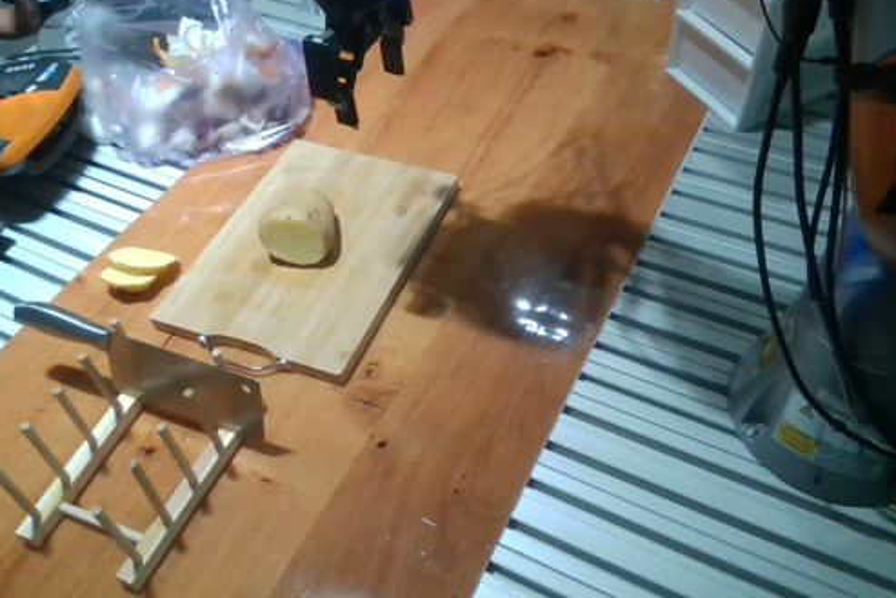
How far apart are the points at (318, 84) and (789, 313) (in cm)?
46.4
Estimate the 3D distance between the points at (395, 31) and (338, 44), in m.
0.067
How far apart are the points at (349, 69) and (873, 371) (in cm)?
51.5
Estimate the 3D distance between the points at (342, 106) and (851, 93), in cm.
45.1
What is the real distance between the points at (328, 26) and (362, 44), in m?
0.035
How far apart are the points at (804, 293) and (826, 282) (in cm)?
2.2
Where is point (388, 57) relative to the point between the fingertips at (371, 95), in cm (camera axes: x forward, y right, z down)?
1.3, 1.5, -4.2
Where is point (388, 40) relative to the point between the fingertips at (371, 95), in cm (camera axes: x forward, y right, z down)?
-0.1, 1.7, -5.4
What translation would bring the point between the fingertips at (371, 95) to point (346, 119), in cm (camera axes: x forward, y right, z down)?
-4.4, -1.9, 3.2
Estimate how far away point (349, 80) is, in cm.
77.0
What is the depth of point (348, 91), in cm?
77.2
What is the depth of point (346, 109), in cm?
79.1
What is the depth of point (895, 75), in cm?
48.3
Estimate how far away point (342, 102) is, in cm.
78.1
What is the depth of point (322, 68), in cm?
73.8
